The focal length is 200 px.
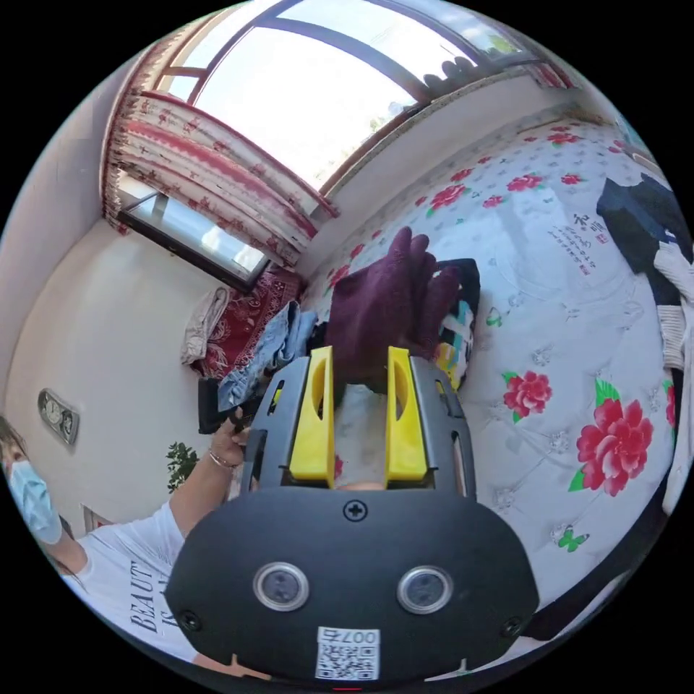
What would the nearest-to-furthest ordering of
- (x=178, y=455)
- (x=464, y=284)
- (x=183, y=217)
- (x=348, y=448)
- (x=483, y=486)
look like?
(x=483, y=486)
(x=464, y=284)
(x=348, y=448)
(x=178, y=455)
(x=183, y=217)

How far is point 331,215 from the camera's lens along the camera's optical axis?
1213mm

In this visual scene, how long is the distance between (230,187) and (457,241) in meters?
1.526

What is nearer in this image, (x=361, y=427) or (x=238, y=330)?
(x=361, y=427)

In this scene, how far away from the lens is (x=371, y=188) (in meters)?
1.067

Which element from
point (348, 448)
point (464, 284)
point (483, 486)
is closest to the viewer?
point (483, 486)

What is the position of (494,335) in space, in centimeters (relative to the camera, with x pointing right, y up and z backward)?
(30.9, 3.6, -35.5)

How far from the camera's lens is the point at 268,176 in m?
1.000

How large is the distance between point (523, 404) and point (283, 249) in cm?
169.3

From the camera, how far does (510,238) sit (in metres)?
0.397

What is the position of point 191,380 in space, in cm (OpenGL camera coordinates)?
(-132.4, -24.4, -145.9)

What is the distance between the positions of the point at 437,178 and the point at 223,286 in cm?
171.2

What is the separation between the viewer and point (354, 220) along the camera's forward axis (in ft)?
4.213

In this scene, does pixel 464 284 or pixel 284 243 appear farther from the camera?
pixel 284 243

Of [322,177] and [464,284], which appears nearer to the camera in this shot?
[464,284]

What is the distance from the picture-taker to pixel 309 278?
178.6cm

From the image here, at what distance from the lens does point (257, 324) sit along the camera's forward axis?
4.970ft

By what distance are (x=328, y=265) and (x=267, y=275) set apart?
1.846 feet

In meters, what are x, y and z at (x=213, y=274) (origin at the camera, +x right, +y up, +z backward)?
(-1.038, 0.615, -1.342)

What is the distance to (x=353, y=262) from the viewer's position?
1191 millimetres

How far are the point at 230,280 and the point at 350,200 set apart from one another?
1.075 m

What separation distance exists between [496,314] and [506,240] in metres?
0.261

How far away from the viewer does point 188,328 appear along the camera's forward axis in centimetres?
126.8
